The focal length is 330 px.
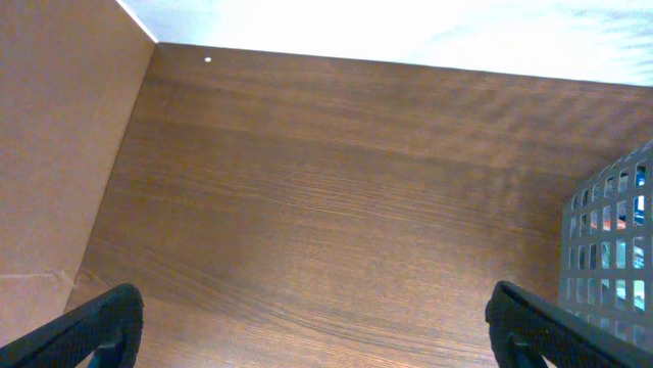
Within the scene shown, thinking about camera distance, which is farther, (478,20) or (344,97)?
(344,97)

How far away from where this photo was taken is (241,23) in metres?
0.509

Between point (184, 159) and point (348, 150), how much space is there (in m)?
0.267

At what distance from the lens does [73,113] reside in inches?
18.50

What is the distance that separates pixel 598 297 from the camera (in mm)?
328

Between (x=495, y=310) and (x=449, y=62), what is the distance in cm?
49.6

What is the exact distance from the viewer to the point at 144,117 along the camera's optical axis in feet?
1.863

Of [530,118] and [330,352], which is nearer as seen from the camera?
[330,352]

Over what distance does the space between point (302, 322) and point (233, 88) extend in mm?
387

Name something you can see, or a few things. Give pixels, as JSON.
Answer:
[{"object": "basket", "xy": [612, 245]}]

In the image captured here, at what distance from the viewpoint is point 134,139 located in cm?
55.9

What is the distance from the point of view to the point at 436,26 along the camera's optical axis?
43.8 centimetres

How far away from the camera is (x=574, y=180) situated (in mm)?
451

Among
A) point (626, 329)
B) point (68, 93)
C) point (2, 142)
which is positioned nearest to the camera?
point (626, 329)

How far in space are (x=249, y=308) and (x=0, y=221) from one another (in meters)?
0.323

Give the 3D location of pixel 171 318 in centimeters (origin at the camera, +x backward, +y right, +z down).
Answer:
(-47.6, -22.6, 19.3)

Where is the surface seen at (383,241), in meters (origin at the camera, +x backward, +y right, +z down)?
(-0.464, 0.077, 0.079)

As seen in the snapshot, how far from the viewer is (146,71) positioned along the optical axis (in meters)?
0.591
